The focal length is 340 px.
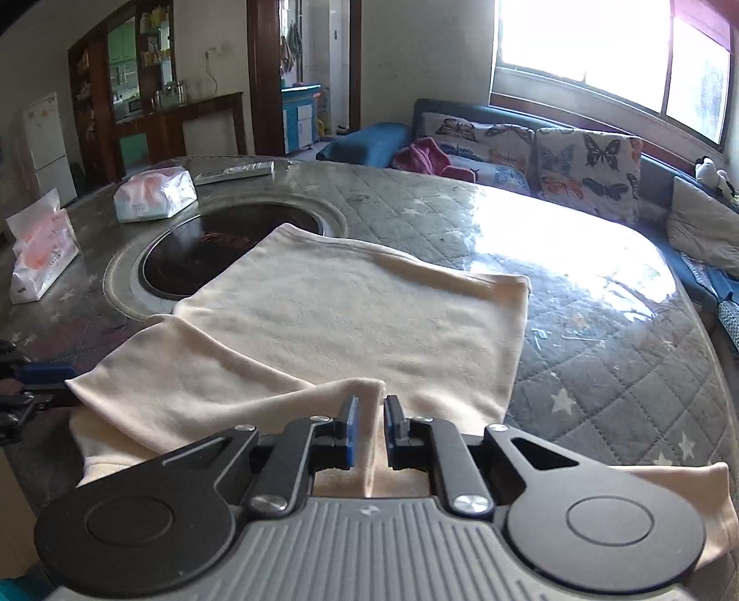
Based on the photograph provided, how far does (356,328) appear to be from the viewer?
0.855ft

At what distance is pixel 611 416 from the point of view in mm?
196

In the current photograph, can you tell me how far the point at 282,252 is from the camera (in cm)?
35.1

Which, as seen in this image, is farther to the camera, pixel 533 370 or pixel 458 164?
pixel 458 164

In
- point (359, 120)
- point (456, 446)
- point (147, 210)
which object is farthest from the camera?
point (359, 120)

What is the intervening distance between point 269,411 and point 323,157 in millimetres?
1291

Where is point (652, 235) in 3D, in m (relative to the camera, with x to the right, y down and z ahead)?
(1.443, -0.435, 1.274)

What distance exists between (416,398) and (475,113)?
1.818m

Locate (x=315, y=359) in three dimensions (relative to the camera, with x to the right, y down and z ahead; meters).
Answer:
(-0.039, 0.027, 0.236)

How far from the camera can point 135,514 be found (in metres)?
0.045

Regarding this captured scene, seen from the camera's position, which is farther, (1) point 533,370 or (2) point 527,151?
(2) point 527,151

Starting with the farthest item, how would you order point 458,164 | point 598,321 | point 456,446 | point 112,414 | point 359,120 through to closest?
point 359,120 > point 458,164 > point 598,321 > point 112,414 > point 456,446

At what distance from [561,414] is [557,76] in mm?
2653

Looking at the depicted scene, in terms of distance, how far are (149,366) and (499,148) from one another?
1.753 m

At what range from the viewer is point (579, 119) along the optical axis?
1.543 m

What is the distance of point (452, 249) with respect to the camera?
0.365 m

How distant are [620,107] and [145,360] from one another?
280.0 cm

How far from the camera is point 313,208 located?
1.468 feet

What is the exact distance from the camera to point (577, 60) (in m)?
1.581

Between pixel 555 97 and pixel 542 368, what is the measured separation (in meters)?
2.488

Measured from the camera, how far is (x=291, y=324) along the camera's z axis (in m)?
0.264

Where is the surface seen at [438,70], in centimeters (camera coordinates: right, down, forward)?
(37.6, -140.6, 152.1)
